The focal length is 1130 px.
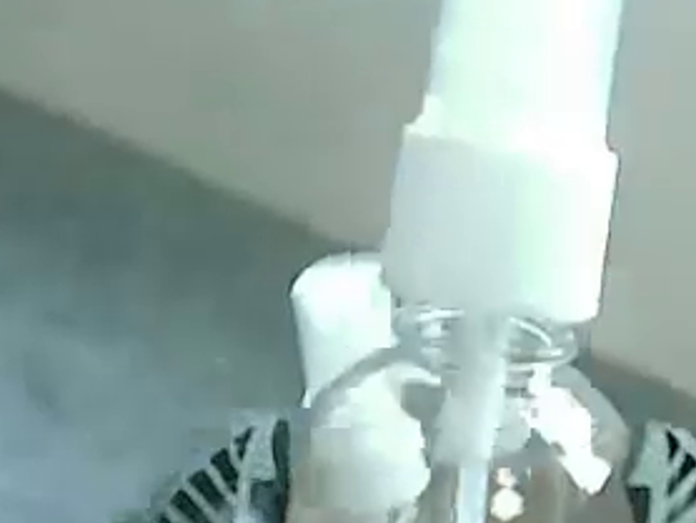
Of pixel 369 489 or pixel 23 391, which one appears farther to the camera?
pixel 23 391

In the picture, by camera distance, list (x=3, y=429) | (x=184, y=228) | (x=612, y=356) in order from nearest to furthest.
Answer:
(x=3, y=429)
(x=612, y=356)
(x=184, y=228)

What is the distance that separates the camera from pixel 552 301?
0.108 m

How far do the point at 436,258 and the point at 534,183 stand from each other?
12 mm

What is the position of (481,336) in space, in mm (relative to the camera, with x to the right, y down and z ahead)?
(13, 7, 110)

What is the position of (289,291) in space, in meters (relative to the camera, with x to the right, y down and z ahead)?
(-0.026, 0.013, 0.507)

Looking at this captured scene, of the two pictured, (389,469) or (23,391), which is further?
(23,391)

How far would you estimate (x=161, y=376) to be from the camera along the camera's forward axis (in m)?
0.435

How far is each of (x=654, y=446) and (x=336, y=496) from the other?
0.033m

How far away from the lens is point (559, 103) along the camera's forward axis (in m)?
0.110

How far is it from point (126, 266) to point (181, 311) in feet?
0.133

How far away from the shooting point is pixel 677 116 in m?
0.459

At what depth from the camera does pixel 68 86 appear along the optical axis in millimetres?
635

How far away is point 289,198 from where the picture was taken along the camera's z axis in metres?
0.578

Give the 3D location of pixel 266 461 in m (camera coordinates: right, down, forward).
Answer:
(-0.008, 0.020, 0.117)

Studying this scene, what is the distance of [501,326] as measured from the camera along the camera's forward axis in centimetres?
10.9

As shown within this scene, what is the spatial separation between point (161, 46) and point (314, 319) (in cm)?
41.8

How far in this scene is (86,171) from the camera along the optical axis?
579mm

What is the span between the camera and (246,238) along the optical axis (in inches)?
21.46

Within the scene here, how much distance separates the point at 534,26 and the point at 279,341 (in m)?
0.367

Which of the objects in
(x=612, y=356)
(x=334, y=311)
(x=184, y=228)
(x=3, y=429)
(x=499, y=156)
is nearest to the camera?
(x=499, y=156)

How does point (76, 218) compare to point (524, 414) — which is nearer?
point (524, 414)

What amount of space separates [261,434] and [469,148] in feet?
0.124
